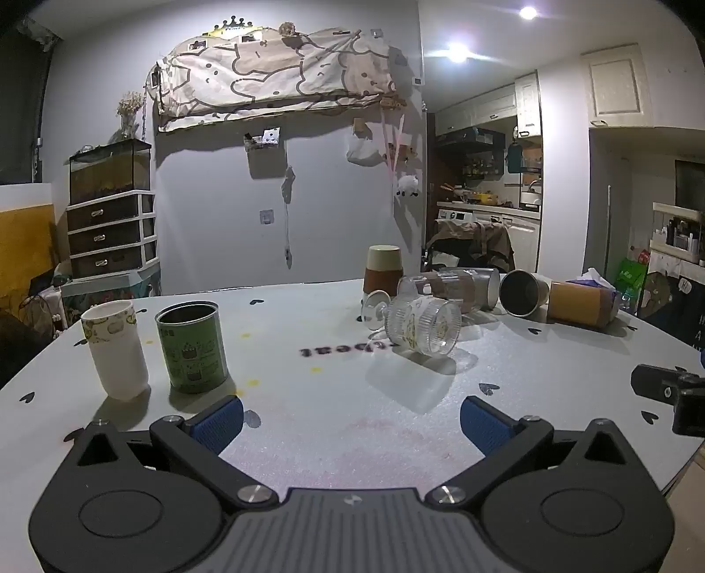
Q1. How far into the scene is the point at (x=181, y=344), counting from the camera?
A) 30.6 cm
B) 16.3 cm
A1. A

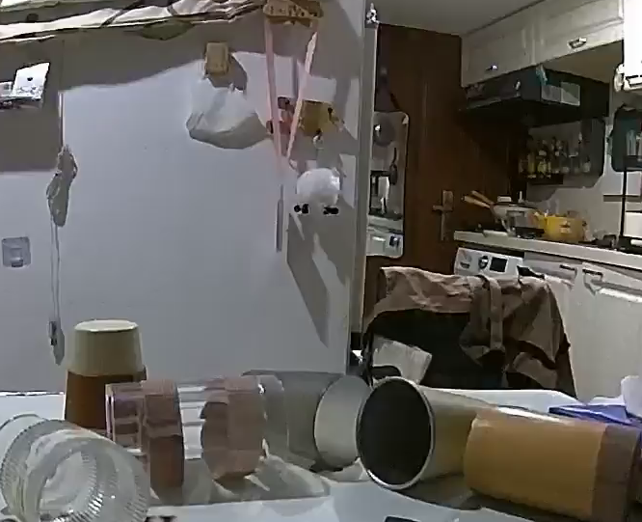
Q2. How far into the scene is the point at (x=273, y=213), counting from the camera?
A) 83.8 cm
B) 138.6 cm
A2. B

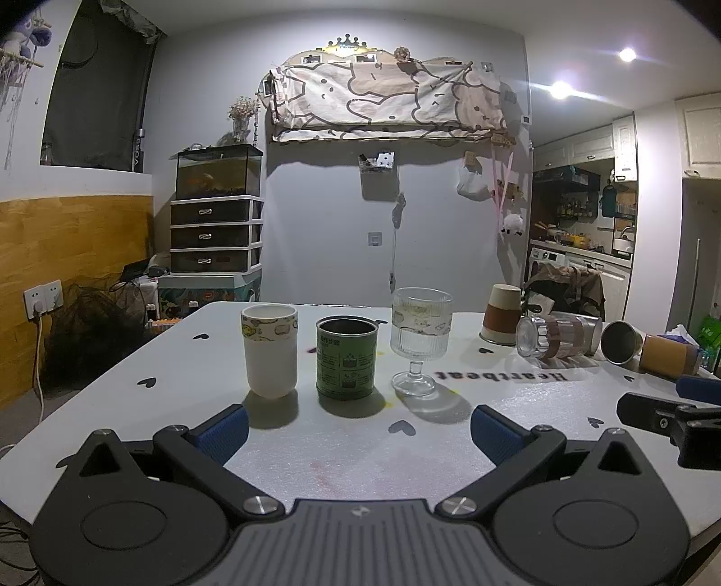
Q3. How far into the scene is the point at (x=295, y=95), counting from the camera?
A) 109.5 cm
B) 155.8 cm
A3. A

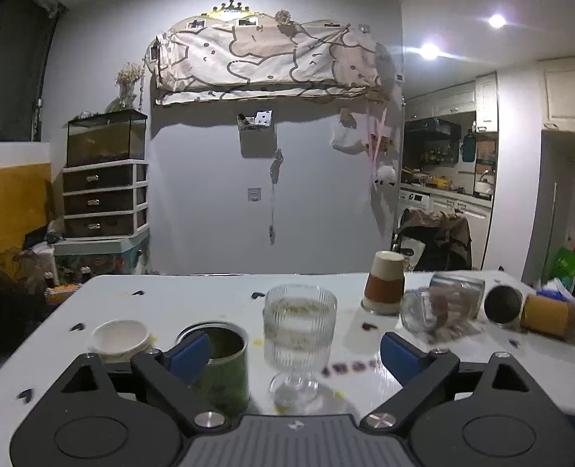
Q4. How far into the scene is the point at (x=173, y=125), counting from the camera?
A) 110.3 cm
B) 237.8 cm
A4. A

